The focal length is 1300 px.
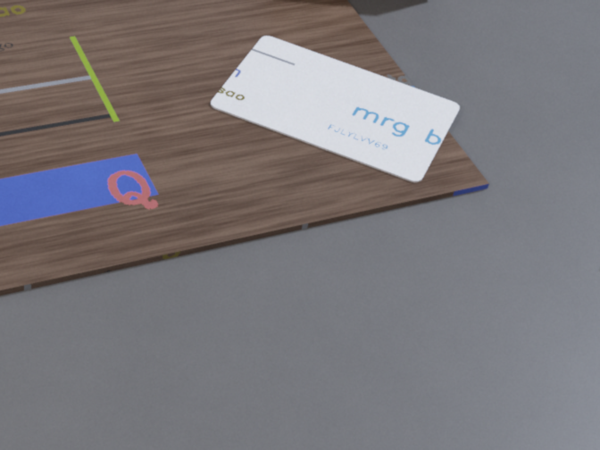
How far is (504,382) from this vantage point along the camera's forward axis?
41.7 centimetres

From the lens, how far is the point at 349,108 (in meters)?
0.503

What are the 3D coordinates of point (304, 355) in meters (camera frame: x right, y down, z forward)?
(0.002, 0.042, 0.414)

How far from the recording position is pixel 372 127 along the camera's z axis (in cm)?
49.7

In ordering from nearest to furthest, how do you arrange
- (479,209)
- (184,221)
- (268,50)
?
(184,221), (479,209), (268,50)

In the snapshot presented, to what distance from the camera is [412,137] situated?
1.626 ft

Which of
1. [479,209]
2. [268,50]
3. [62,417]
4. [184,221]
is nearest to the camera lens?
[62,417]

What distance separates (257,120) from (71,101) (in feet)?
0.228

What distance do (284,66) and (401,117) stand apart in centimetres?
5.2

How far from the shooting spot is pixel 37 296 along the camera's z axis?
416mm

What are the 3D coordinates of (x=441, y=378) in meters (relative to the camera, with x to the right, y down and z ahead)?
(0.045, 0.049, 0.415)

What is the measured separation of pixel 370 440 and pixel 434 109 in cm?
16.5

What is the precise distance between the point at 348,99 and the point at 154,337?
0.473ft

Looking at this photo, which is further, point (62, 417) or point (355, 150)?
point (355, 150)

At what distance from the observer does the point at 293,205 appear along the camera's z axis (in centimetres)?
46.0

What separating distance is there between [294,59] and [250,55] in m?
0.018

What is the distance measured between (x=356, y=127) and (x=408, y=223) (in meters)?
0.051

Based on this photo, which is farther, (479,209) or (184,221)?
(479,209)

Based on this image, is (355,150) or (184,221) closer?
(184,221)

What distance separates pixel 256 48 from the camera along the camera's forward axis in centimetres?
52.3

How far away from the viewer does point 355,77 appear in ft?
1.702

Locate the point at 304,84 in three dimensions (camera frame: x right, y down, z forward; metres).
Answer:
(0.002, -0.055, 0.511)

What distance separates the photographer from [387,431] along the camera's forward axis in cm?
39.6
